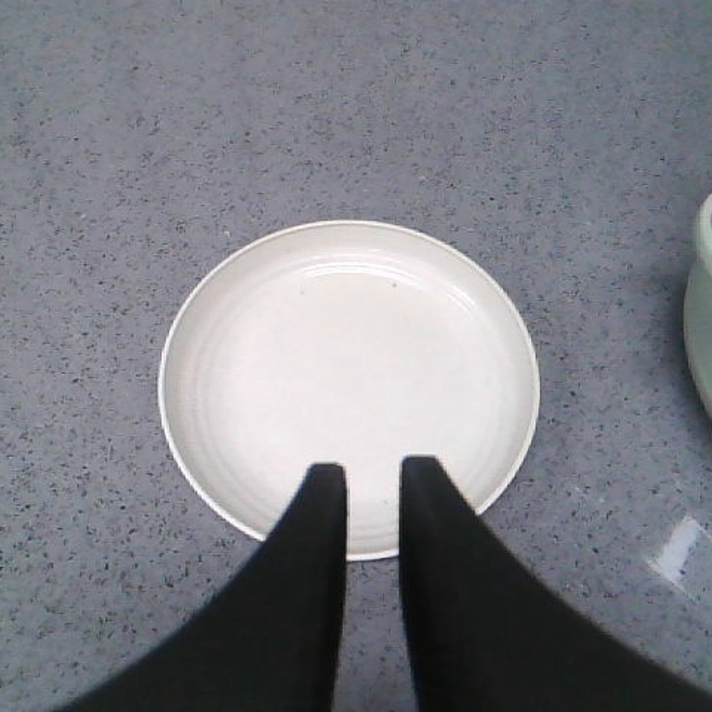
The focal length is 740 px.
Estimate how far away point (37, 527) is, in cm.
36.2
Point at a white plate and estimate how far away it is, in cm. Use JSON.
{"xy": [349, 341], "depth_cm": 41.4}
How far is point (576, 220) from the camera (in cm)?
48.1
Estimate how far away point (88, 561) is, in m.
0.355
